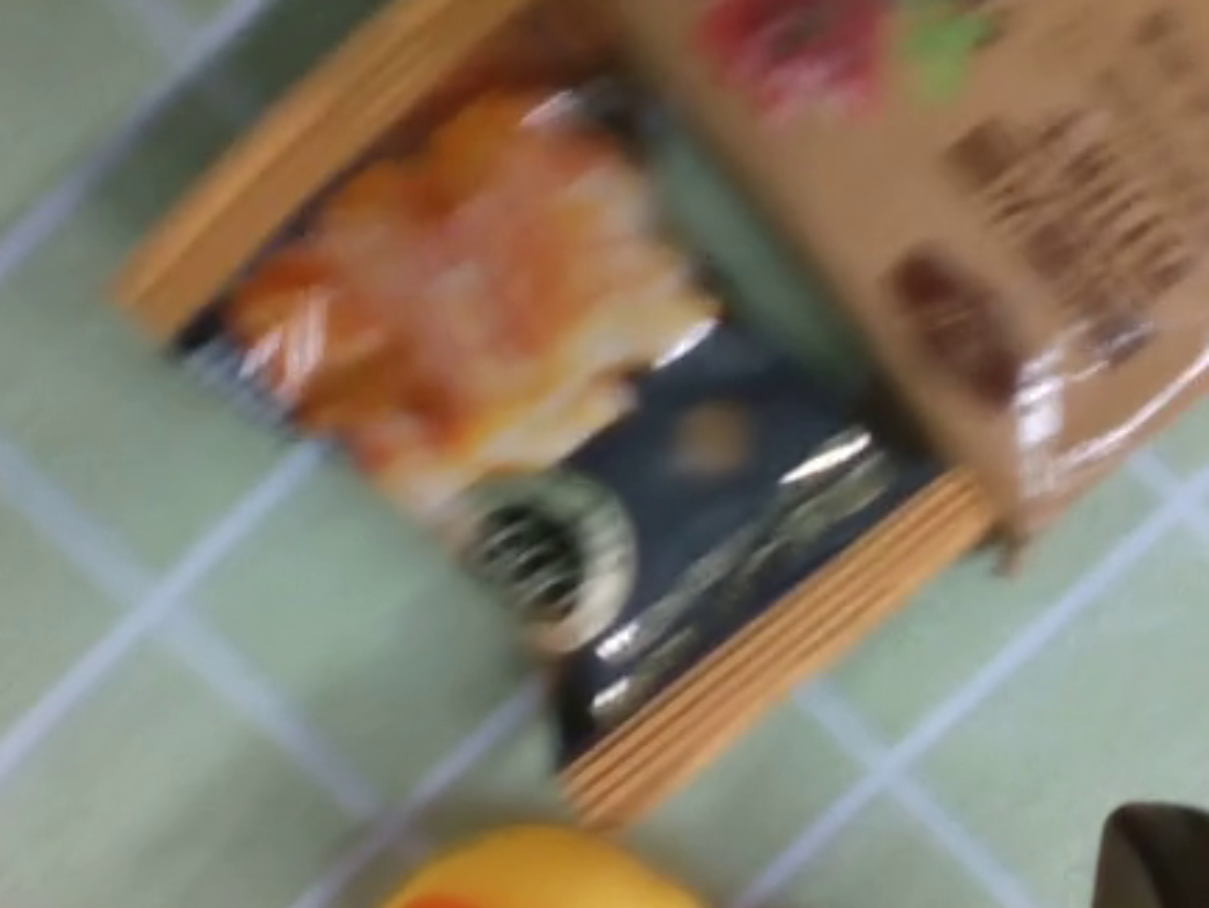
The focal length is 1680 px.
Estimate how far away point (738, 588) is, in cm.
19.3
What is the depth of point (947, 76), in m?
0.184
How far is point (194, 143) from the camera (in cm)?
19.9
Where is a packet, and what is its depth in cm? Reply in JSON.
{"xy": [434, 272], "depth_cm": 18.4}
